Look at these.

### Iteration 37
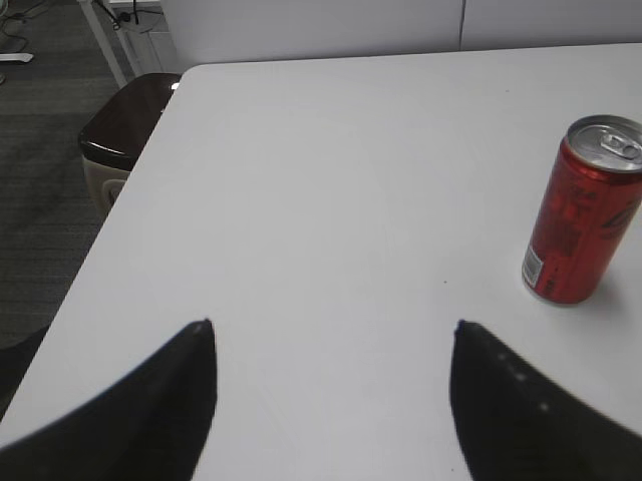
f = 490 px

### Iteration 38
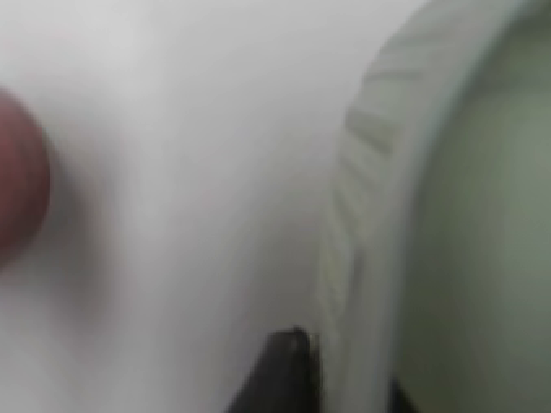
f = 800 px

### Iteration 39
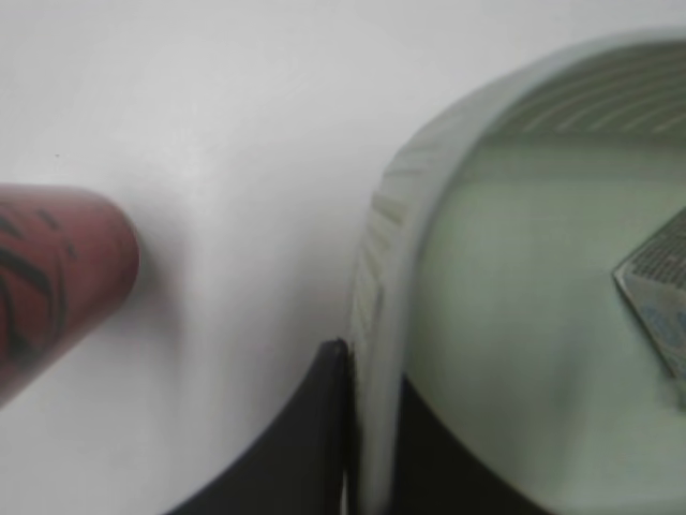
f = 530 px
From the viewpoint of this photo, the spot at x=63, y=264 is 123 mm away.
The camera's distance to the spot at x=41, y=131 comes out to 187 mm.
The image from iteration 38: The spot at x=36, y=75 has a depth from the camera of 193 mm.
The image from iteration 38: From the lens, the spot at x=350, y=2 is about 198 mm away.
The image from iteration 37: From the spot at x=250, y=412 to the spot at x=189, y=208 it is 220 mm.
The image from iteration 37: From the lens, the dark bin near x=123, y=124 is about 941 mm away.
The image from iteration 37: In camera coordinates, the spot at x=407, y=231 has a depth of 444 mm.
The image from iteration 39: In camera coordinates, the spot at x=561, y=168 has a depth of 188 mm.
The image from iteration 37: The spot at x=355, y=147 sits 532 mm from the camera.
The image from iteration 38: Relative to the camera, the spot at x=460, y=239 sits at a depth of 186 mm.
